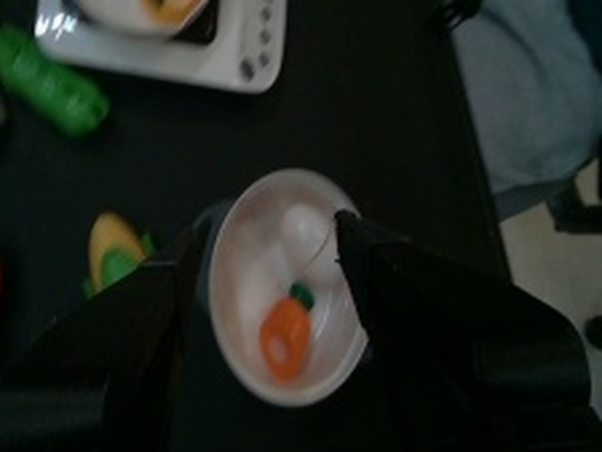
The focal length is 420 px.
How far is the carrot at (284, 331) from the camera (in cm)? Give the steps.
Actual span ≈ 3.4 cm
Edge pixels: (260, 329), (308, 333)
Span in the image = √((308 − 260)² + (333 − 329)²) = 48 px
Distance = focal length × actual span ÷ span in the image = 420 × 3.4 ÷ 48 = 29.8 cm
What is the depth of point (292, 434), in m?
0.32
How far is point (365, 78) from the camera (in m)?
0.37
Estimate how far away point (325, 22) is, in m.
0.37
